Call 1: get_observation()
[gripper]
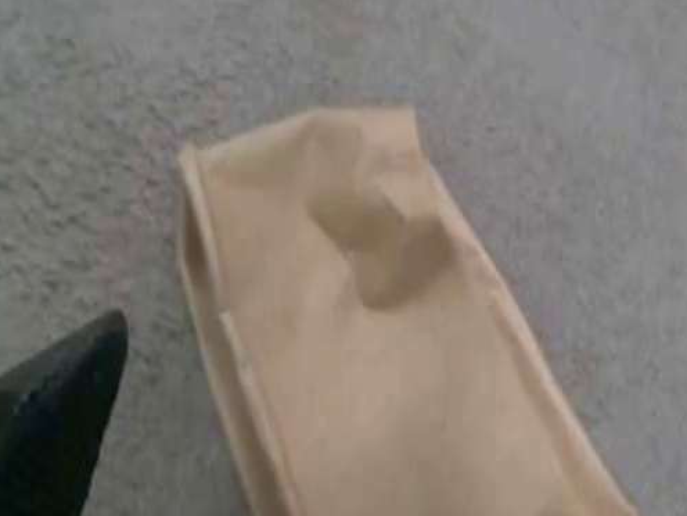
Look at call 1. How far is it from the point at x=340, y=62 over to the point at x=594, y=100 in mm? 120mm
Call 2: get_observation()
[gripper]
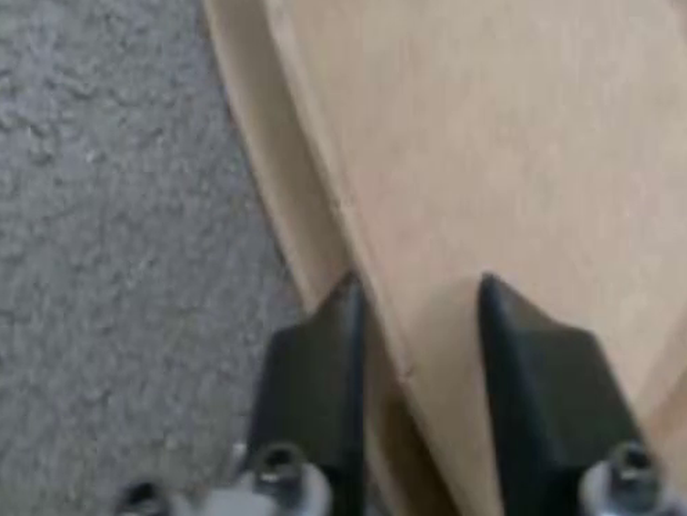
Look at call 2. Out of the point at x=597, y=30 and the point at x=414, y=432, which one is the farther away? The point at x=597, y=30
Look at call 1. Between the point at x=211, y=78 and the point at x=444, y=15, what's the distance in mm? 108mm
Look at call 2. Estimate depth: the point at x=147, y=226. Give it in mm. 150mm
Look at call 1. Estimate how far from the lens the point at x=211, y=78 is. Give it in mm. 252mm
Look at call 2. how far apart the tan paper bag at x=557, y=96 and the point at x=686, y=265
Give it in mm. 45mm
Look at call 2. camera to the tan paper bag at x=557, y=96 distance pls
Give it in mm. 171mm
